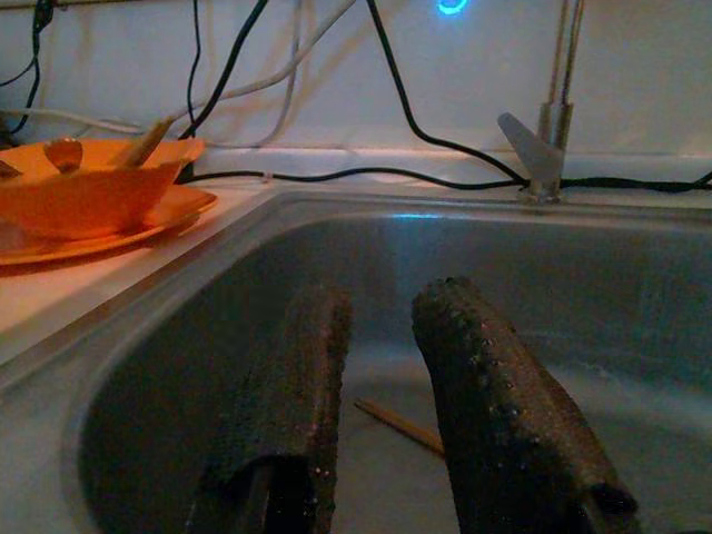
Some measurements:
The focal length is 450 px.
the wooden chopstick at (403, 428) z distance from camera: 40 cm
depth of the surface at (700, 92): 40 cm
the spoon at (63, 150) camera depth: 41 cm
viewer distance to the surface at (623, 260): 38 cm
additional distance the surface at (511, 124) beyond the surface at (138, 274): 8 cm
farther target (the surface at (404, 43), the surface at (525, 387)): the surface at (404, 43)
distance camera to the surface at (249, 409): 6 cm
